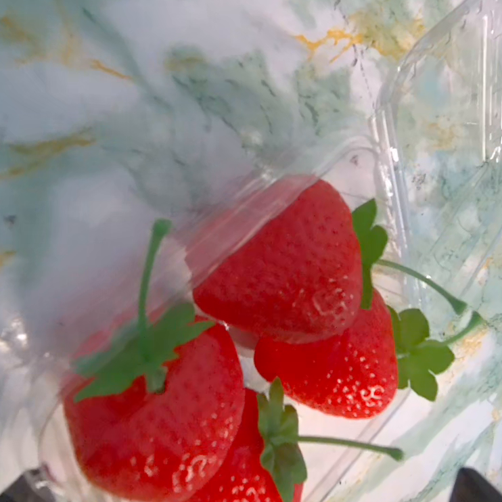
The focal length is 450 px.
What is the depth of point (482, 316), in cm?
25.5
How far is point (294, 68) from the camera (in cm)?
12.7
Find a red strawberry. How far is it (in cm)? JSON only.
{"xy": [338, 374], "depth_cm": 12.8}
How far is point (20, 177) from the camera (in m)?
0.094
